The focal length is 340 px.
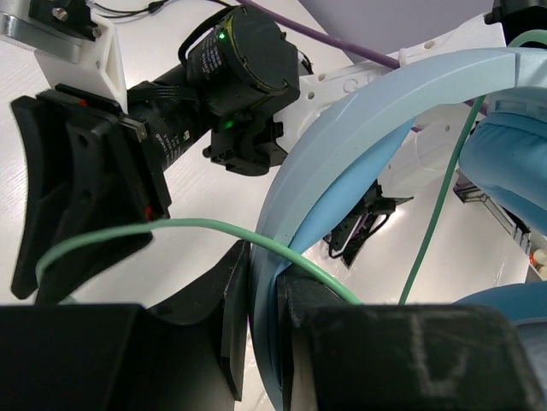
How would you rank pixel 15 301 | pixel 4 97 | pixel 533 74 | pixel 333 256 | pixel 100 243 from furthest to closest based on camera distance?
pixel 333 256 > pixel 4 97 > pixel 15 301 > pixel 100 243 > pixel 533 74

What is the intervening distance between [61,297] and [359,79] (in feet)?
0.88

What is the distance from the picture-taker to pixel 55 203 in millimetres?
199

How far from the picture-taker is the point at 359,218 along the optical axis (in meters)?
0.63

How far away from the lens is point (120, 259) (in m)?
0.23

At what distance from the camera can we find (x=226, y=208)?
0.52 m

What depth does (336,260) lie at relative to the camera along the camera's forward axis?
1.972 ft

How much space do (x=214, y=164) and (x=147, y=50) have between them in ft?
0.67

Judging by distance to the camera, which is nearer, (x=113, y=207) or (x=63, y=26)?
(x=63, y=26)

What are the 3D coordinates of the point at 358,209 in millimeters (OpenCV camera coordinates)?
(148, -2, 599)

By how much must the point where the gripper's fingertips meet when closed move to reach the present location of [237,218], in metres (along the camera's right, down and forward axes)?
(-0.055, -0.003, 0.378)

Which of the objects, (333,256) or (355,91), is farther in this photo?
(333,256)

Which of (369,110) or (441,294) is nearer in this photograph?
(369,110)

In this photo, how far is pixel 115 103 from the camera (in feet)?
0.63

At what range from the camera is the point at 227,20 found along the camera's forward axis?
206 millimetres

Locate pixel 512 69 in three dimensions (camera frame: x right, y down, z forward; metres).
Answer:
(0.066, -0.039, 0.092)

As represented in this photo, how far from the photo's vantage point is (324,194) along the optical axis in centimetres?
10.3

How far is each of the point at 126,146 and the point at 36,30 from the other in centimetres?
6.6

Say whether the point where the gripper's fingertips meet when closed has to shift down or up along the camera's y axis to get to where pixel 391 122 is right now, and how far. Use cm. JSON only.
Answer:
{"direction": "up", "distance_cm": 4.1}

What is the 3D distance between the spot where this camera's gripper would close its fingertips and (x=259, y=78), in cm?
11.9

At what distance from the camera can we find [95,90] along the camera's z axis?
18.9 centimetres

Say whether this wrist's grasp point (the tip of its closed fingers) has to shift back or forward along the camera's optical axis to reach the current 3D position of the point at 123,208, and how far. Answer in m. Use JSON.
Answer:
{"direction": "forward", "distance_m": 0.068}

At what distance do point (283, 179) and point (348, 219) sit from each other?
526mm

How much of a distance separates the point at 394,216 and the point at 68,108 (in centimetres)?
62.7

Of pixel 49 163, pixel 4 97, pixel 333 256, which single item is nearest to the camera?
pixel 49 163

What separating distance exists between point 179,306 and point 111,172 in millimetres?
143

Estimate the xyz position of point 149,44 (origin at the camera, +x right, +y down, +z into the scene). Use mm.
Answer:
(-198, -259, 518)
